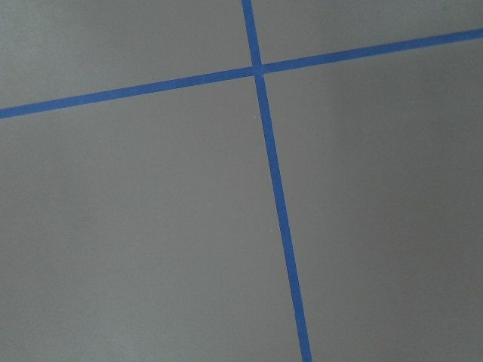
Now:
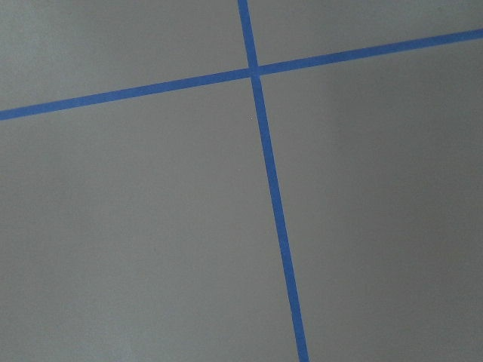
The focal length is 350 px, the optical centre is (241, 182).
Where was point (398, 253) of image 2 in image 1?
[401, 252]
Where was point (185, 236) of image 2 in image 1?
[188, 234]
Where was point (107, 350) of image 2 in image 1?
[109, 349]
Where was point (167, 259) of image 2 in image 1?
[170, 257]
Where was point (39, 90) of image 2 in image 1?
[42, 87]
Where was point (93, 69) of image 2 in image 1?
[96, 67]
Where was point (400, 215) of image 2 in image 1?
[403, 214]
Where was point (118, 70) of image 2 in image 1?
[121, 68]
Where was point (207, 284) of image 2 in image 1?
[210, 283]
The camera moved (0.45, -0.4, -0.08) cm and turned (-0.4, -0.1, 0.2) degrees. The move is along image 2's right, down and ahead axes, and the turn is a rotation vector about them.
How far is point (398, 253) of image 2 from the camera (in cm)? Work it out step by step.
Same point in image 1: (401, 252)
Lens distortion: small
Corrected for the turn = (401, 252) rotated by (0.4, 0.1, -0.2) degrees = (402, 249)
Disparity in x = 402 - 398 = 4 px, too small to triangulate
Depth ≈ 36.9 cm
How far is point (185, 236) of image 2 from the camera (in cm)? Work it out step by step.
Same point in image 1: (188, 234)
Lens distortion: small
Corrected for the turn = (188, 234) rotated by (0.4, 0.1, -0.2) degrees = (189, 232)
Disparity in x = 189 - 185 = 4 px, too small to triangulate
Depth ≈ 37.1 cm
